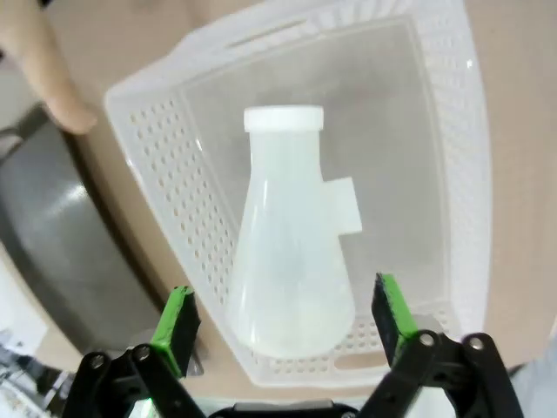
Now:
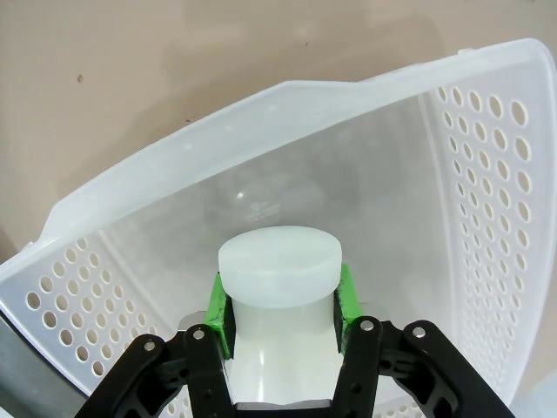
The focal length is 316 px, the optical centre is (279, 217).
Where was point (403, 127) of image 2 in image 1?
[399, 55]
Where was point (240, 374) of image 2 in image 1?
[260, 191]
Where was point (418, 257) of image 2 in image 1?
[407, 157]
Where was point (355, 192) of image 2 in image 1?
[363, 94]
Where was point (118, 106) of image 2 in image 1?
[217, 15]
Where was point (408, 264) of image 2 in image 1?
[399, 161]
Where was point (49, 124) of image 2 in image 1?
[164, 21]
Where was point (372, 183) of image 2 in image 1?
[375, 89]
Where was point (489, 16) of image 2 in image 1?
out of view
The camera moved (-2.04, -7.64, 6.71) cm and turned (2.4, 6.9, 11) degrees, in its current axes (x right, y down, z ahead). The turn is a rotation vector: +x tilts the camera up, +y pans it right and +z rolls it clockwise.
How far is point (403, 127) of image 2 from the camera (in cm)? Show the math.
Match in image 1: (399, 55)
Lens distortion: too large to triangulate
Estimated depth ≈ 13.9 cm
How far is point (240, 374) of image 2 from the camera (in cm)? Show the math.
Match in image 1: (260, 191)
Lens distortion: too large to triangulate
Estimated depth ≈ 13.4 cm
